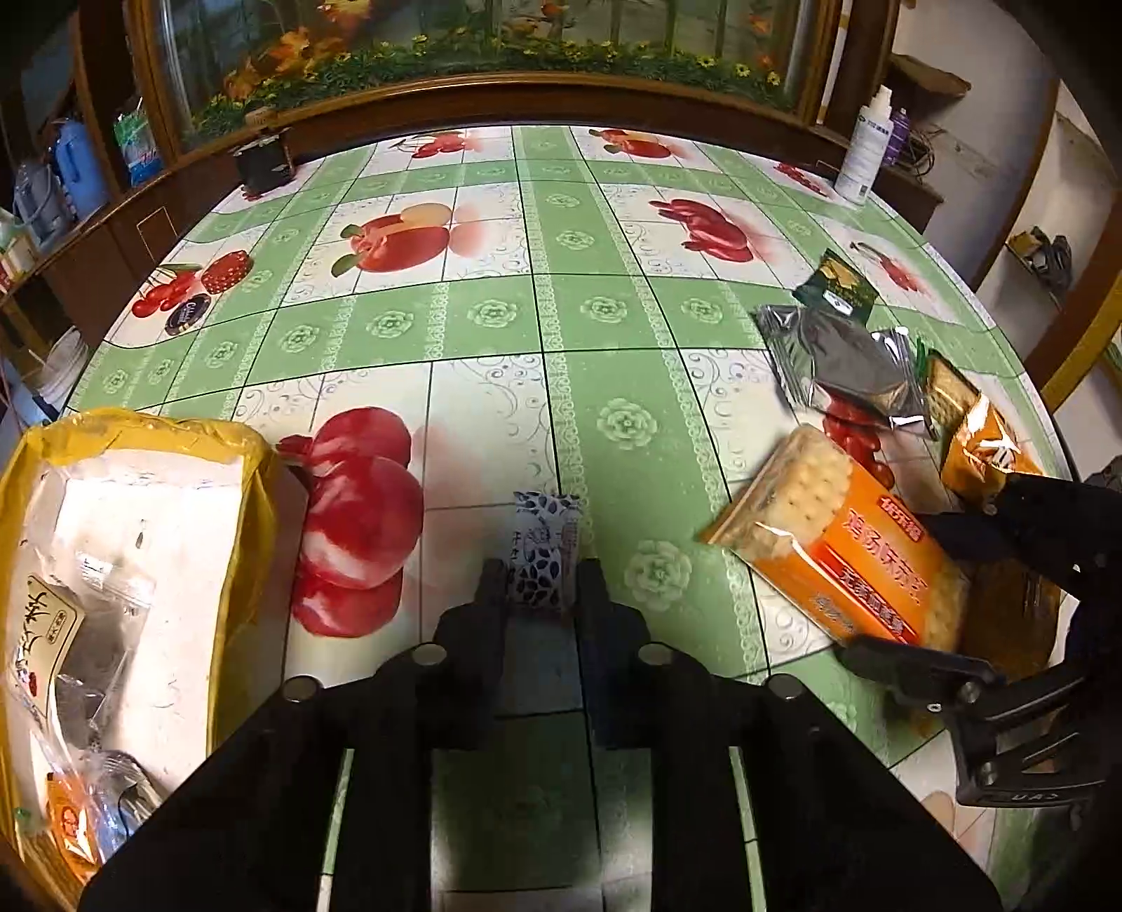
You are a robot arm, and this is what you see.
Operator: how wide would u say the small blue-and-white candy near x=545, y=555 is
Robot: About 2.0cm
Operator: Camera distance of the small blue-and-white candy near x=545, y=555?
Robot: About 12.6cm
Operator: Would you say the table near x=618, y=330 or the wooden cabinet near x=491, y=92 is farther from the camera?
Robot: The wooden cabinet
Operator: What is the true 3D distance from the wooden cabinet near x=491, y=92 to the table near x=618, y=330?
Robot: About 98.4cm
